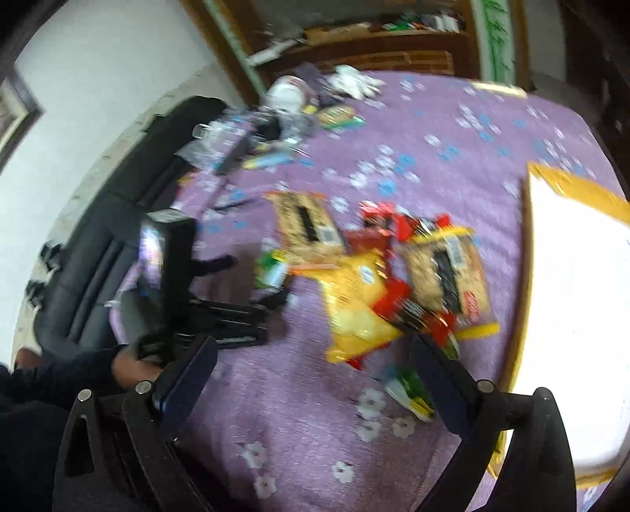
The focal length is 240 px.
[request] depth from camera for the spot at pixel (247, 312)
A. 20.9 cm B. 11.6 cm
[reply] A
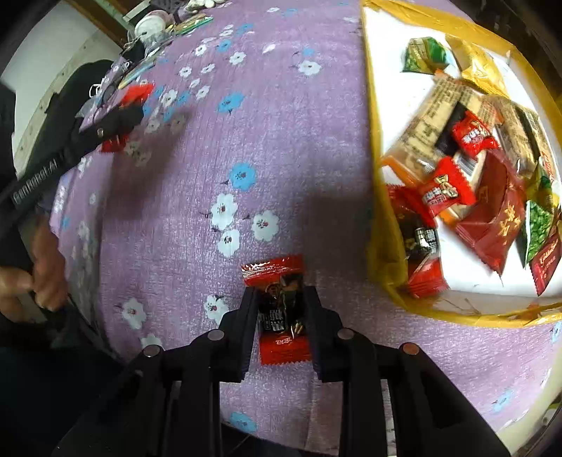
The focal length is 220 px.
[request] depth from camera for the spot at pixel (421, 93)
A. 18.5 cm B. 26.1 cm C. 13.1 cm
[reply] C
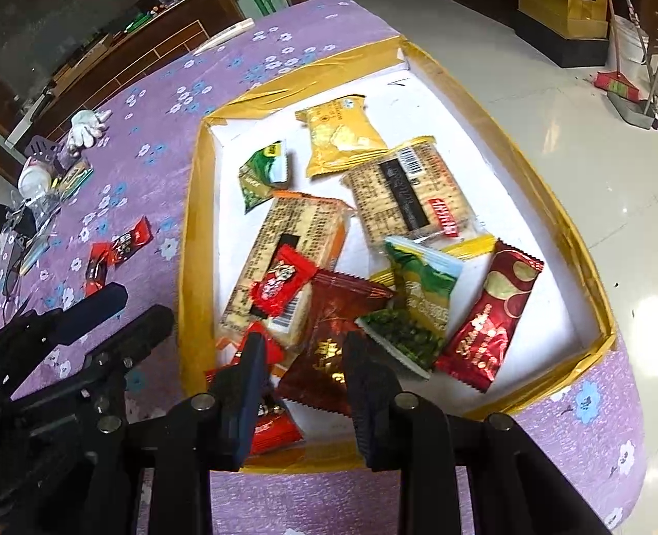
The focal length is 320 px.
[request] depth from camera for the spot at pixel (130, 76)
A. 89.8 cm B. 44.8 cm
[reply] A
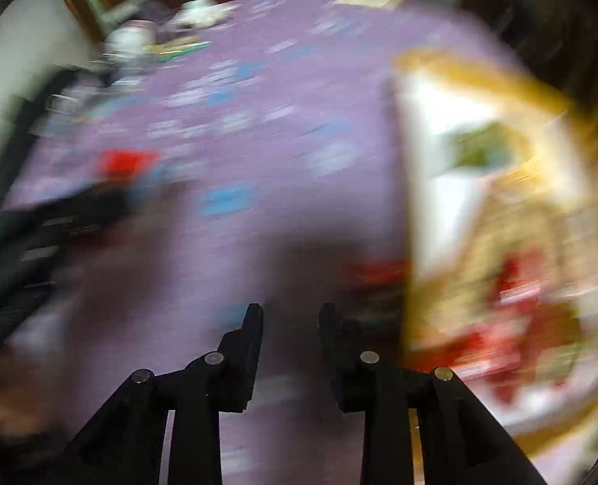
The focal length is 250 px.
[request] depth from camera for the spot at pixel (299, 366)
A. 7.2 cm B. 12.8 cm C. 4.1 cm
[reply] B
